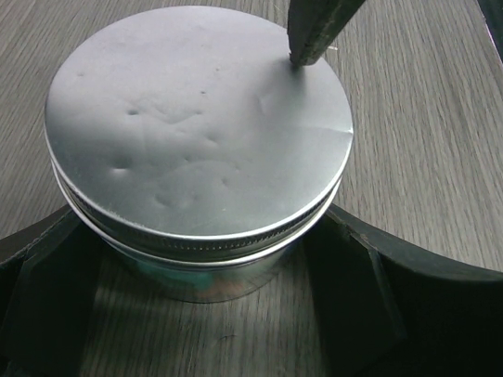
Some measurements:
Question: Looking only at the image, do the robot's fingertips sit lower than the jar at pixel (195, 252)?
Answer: No.

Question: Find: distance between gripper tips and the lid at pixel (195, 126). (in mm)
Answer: 64

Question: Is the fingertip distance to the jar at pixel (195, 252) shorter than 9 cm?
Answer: Yes.

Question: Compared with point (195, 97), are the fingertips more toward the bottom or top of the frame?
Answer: Bottom.

